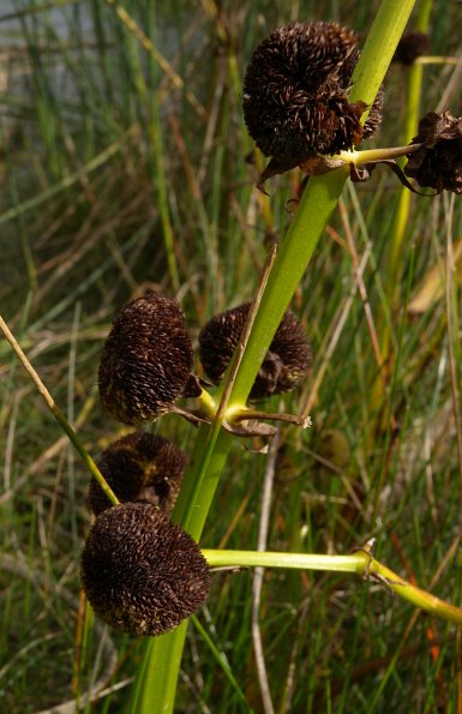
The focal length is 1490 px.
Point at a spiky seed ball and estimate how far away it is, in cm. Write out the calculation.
Pixel: (304, 93)
Opposite edges: (292, 167), (313, 21)
Apparent size = √((313 - 292)² + (167 - 21)²) = 148 px
Real size ≈ 2.1 cm
Distance = focal length · real size / apparent size = 1490 · 2.1 / 148 = 21.1 cm
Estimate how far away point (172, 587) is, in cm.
21.4
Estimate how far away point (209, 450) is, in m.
0.23
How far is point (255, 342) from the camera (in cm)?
22.2
